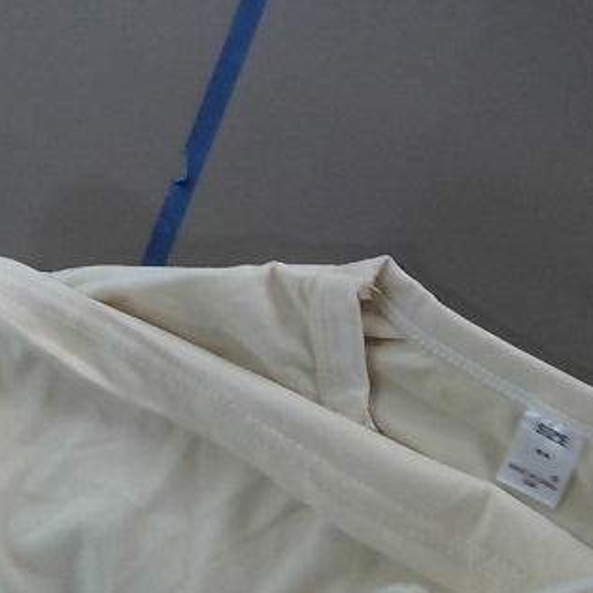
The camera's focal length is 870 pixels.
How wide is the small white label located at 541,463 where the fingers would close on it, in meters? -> 0.020 m
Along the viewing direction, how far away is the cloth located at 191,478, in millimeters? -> 310 mm
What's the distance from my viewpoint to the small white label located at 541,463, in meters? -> 0.279 m
